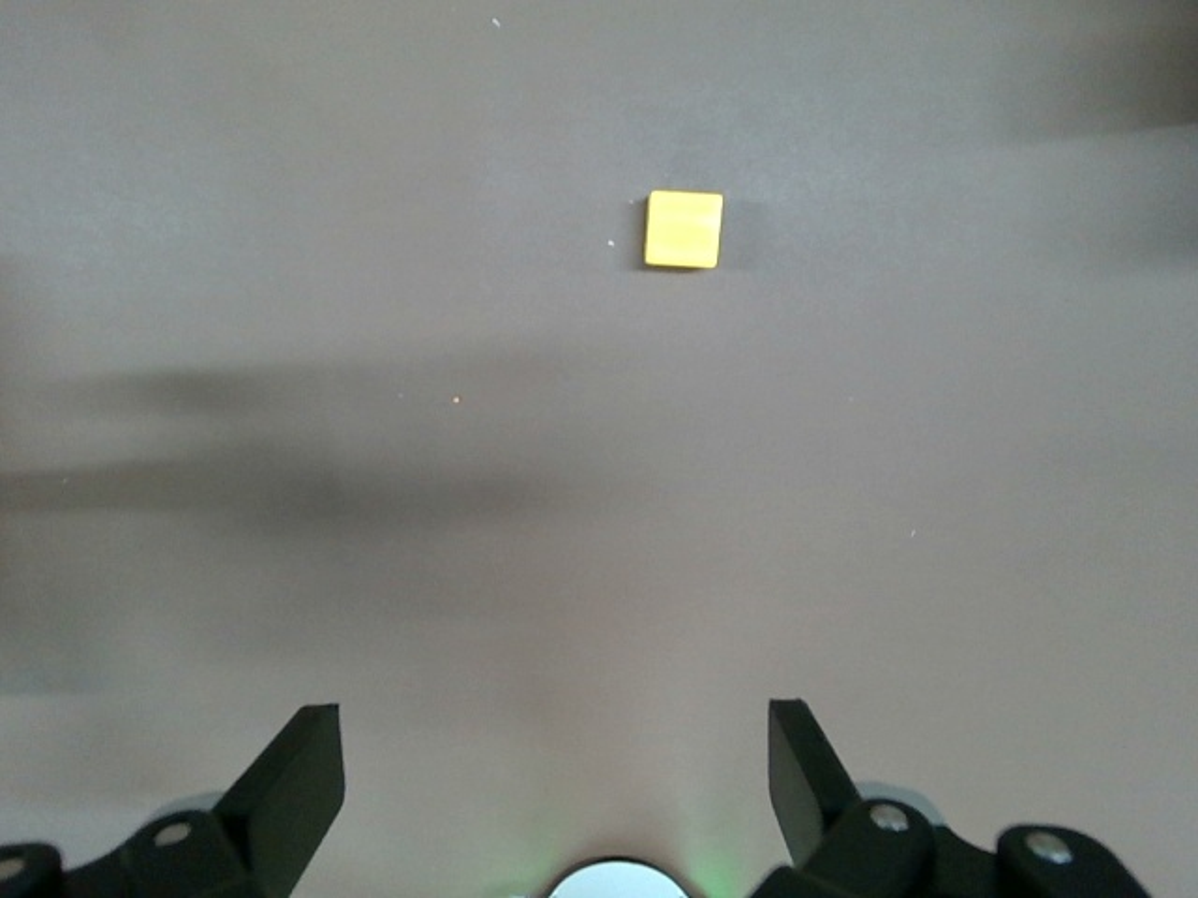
Need depth of the yellow block from the camera. (in cm) 50.3 cm
Could a parallel gripper set to 10 cm close around the yellow block? Reply YES or NO. YES
